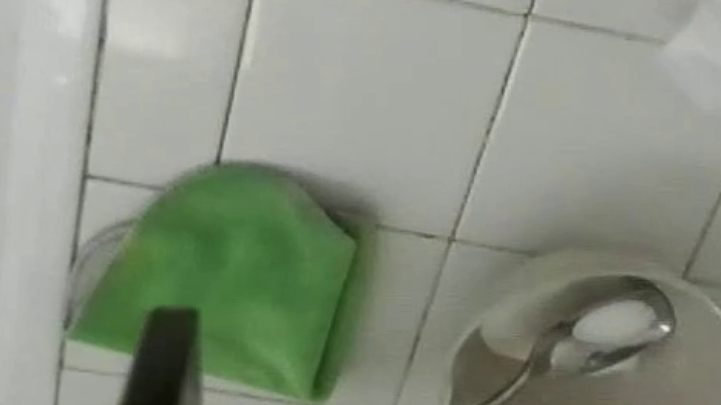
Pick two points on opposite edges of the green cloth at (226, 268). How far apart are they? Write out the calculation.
Actual size ≈ 11.0 cm
Opposite edges: (124, 241), (361, 305)
Size in the image = √((361 - 124)² + (305 - 241)²) = 245 px
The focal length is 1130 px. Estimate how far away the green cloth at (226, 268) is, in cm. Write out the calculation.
Distance = focal length · actual size / size in the image = 1130 · 11.0 / 245 = 50.7 cm
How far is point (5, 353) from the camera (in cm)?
54.7
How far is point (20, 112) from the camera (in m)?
0.479
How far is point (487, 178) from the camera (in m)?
0.497
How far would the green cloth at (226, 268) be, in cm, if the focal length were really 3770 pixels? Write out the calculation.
Distance = focal length · actual size / size in the image = 3770 · 11.0 / 245 = 169.3 cm
